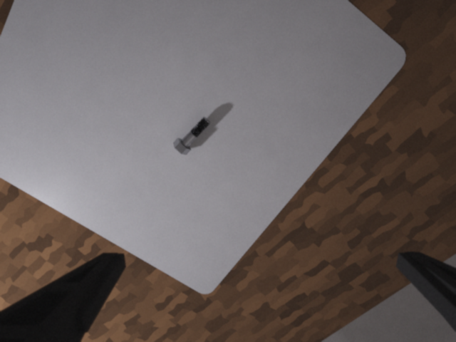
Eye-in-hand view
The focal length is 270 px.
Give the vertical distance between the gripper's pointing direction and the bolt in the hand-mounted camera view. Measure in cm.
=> up 0.2
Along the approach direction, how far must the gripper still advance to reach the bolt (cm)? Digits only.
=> 23.7
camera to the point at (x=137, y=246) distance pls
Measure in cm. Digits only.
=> 38.4
